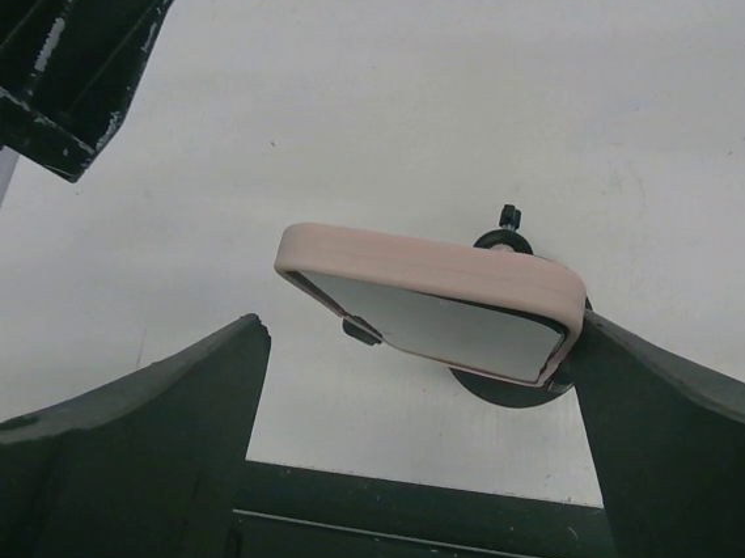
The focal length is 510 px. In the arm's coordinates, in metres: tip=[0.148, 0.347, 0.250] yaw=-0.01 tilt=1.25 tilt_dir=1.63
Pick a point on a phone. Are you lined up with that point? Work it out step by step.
Phone: at (499, 316)
Going straight down, the gripper lands at: (415, 325)
Gap right in the image ≈ 0.025 m
Gap up in the image ≈ -0.002 m
Image right, in the arm's axes = (cos(yaw), sin(yaw)) = (cos(-0.01), sin(-0.01)) = (1.000, -0.010)
Image up, in the arm's axes = (-sin(yaw), cos(yaw)) = (0.010, 1.000)
Move = gap right · image right + gap up · image up = 0.025 · (1.000, -0.010) + (-0.002) · (0.010, 1.000) = (0.025, -0.002) m
Target = tip + move = (0.148, 0.347) + (0.025, -0.002) = (0.173, 0.345) m
Distance to move = √(0.025² + (-0.002)²) = 0.025 m
Lined up (within 0.02 m)? 0.025 ≥ 0.02, so no
